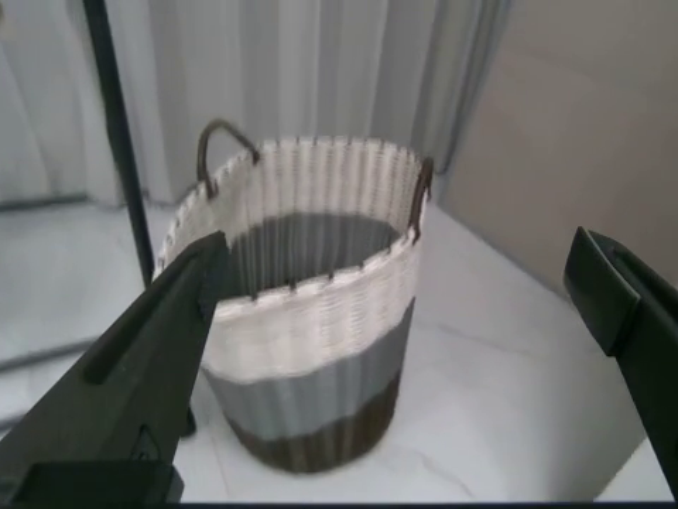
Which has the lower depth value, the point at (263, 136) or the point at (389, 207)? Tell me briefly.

The point at (389, 207), by the look of it.

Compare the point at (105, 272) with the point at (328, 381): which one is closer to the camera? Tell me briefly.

The closer one is the point at (328, 381).

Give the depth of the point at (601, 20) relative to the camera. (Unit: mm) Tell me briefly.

About 1047 mm from the camera.

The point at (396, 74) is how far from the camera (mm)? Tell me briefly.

Close to 1588 mm.

